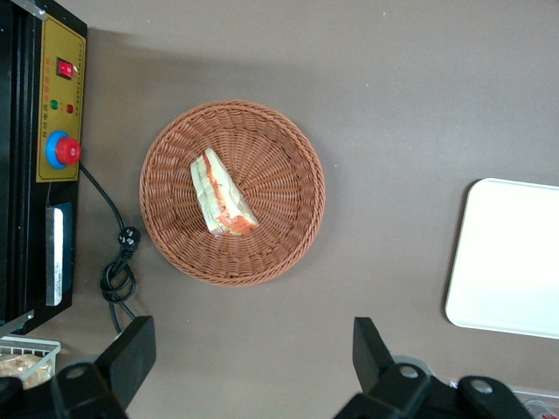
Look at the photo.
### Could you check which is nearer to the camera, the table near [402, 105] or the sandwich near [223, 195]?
The sandwich

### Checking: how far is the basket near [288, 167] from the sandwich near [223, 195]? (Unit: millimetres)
138 mm

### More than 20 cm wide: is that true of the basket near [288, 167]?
Yes

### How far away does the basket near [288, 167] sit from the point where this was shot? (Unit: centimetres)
56.8 cm

